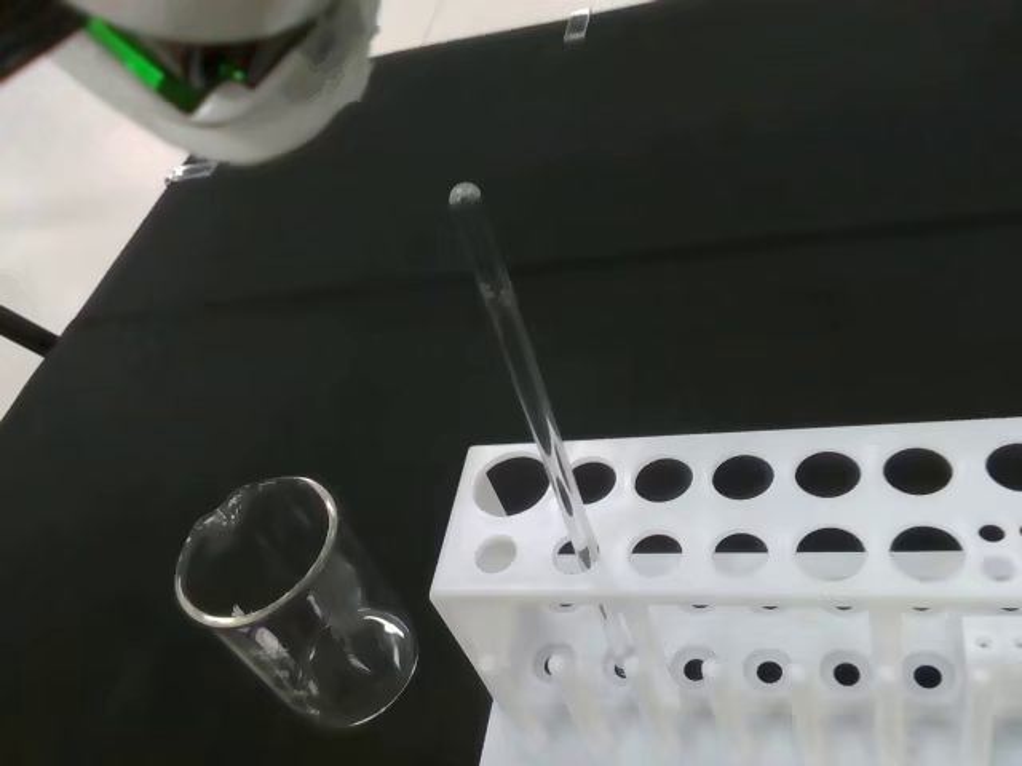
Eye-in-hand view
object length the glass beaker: 0.11 metres
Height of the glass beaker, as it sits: 0.10 metres
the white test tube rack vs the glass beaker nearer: the white test tube rack
